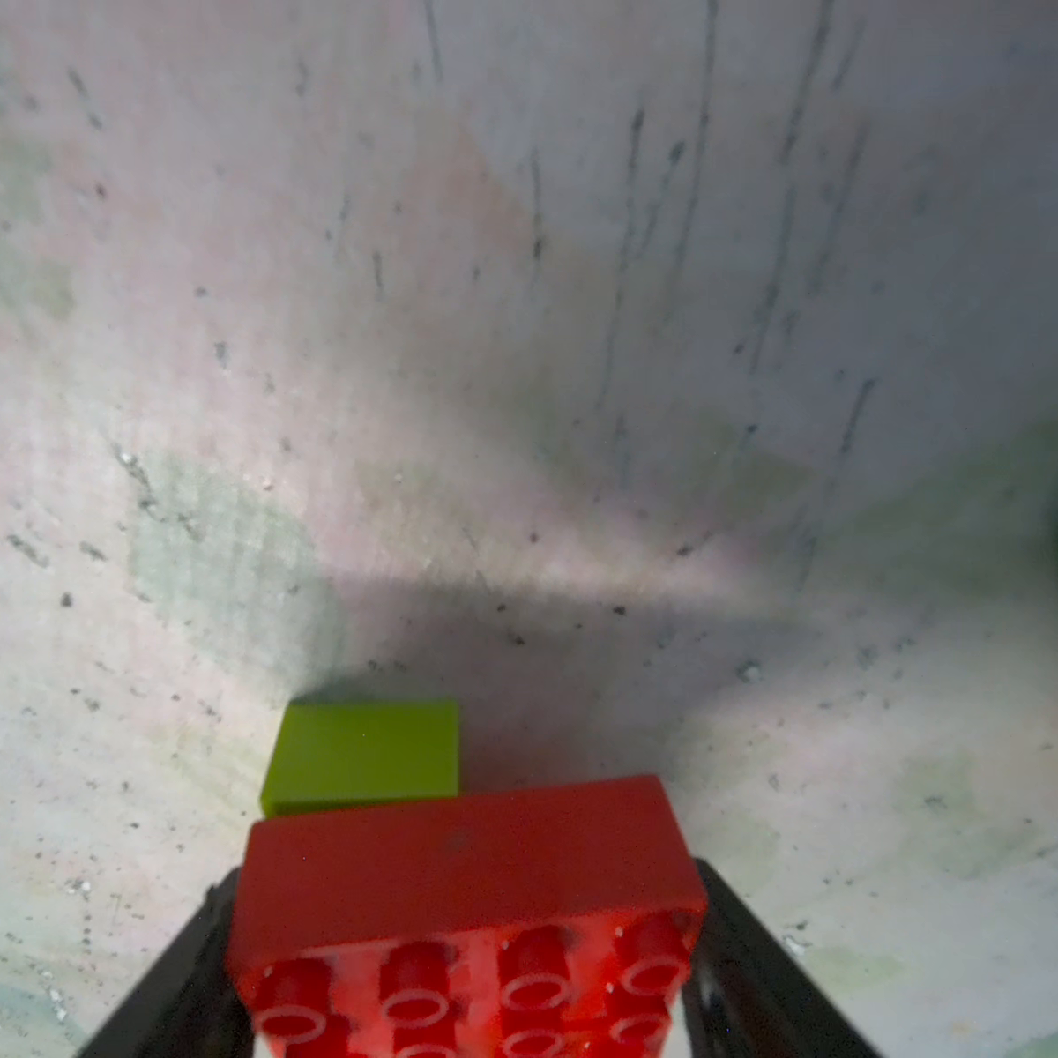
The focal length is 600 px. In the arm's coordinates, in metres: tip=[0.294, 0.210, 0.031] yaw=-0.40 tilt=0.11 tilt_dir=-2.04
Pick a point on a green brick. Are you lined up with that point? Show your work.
Green brick: at (360, 751)
Spot straight below the gripper: (458, 886)
Gap right in the image ~ -0.017 m
Gap up in the image ~ 0.014 m
Image right, in the arm's axes = (cos(yaw), sin(yaw)) = (cos(-0.40), sin(-0.40)) = (0.921, -0.389)
Image up, in the arm's axes = (-sin(yaw), cos(yaw)) = (0.389, 0.921)
Move = gap right * image right + gap up * image up = -0.017 * (0.921, -0.389) + 0.014 * (0.389, 0.921) = (-0.010, 0.020) m
Goal = tip + move = (0.294, 0.210) + (-0.010, 0.020) = (0.284, 0.230) m
Distance to move = sqrt((-0.010)**2 + 0.020**2) = 0.022 m
Lined up (within 0.02 m)? 0.022 >= 0.02, so no
